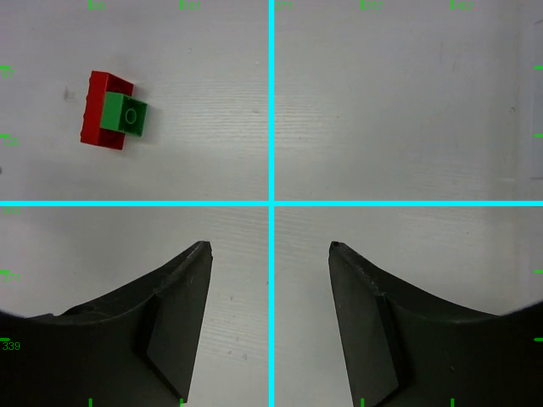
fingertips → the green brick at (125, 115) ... 20.4 cm
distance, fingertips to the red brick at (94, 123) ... 22.0 cm
